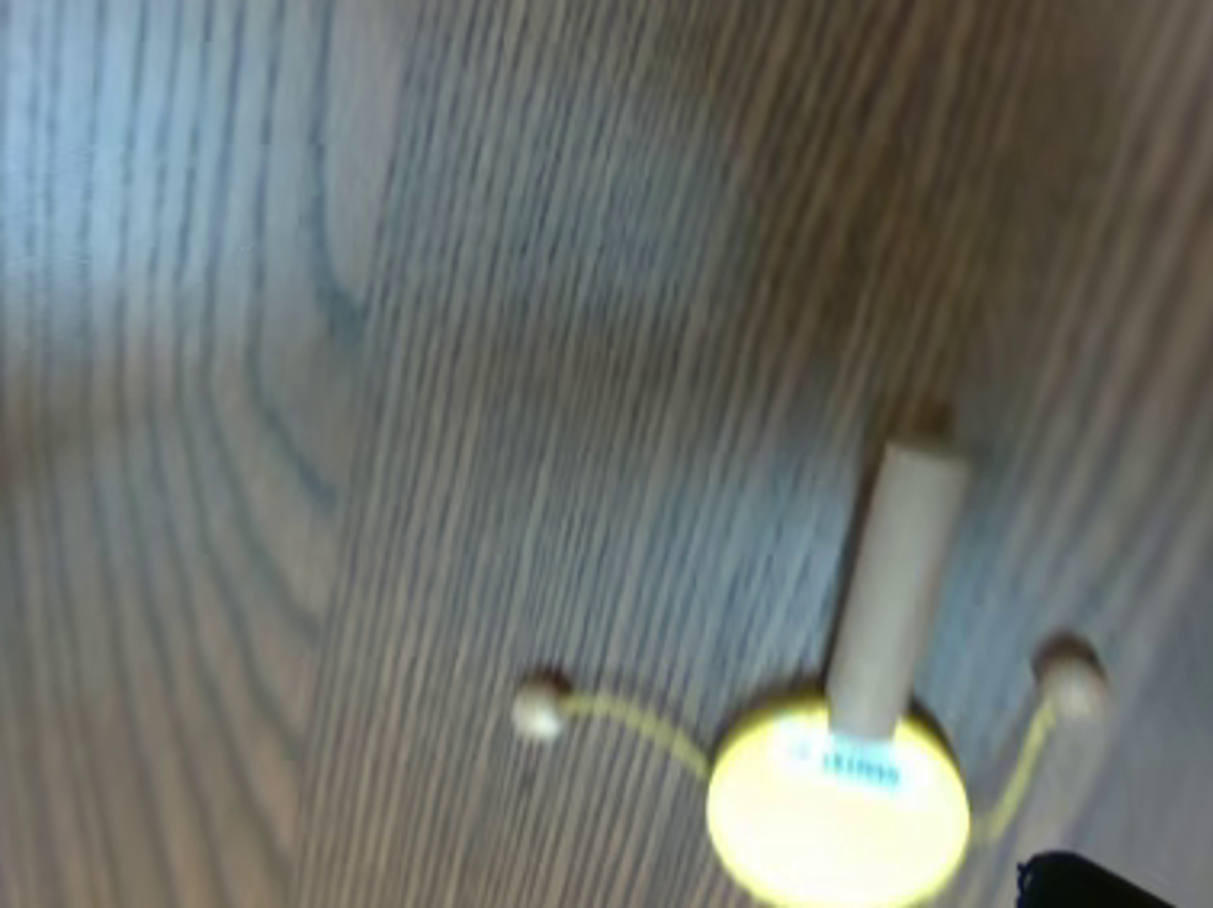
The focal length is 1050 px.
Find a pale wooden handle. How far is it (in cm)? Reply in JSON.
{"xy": [922, 486], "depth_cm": 18.0}
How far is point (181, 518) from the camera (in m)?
0.228
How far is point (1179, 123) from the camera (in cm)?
16.9
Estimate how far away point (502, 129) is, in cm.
19.1
